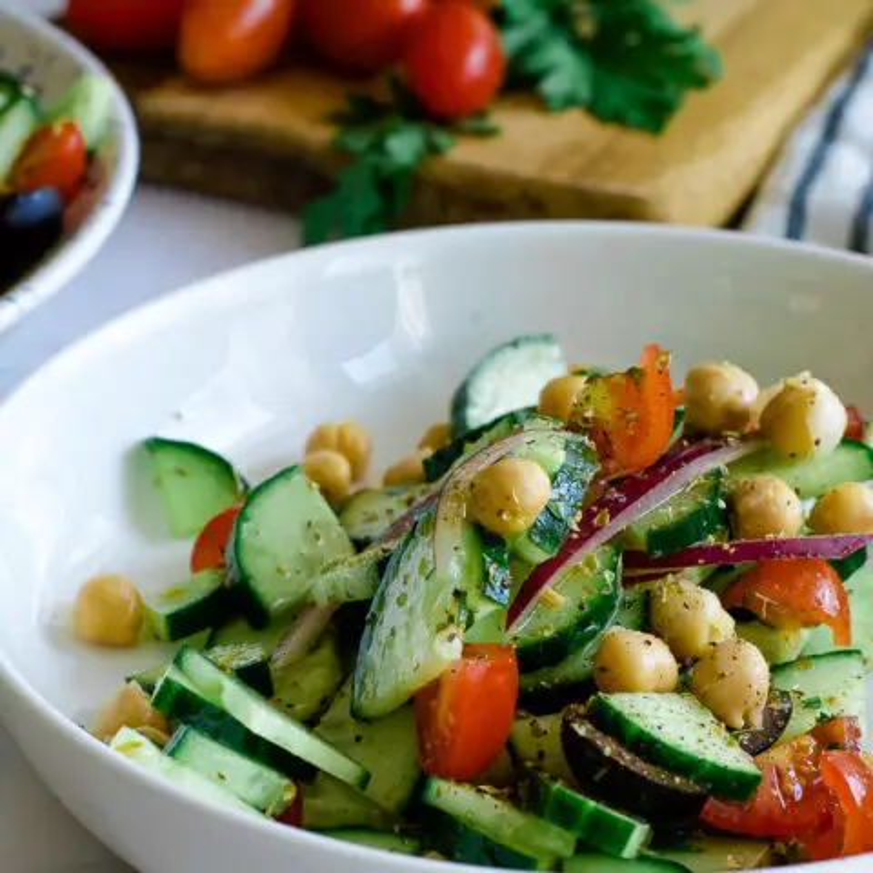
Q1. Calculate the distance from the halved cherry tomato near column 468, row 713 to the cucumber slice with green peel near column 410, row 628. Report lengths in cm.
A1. 1.3 centimeters.

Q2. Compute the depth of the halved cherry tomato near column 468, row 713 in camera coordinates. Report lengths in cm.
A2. 28.2 centimeters.

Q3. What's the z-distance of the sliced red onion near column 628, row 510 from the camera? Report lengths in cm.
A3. 31.1 centimeters.

